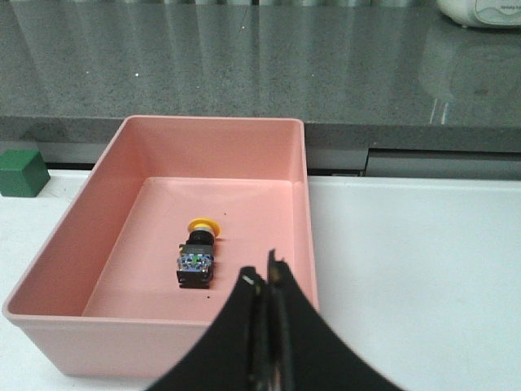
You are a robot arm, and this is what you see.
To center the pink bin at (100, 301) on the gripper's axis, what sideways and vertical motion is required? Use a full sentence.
In the gripper's frame, pointing the fingers straight at the pink bin at (100, 301) calls for a shift of 172 millimeters to the left and 194 millimeters down.

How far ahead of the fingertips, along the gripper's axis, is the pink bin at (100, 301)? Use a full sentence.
The forward offset of the pink bin at (100, 301) from the gripper's fingertips along the gripper's axis is 259 millimeters.

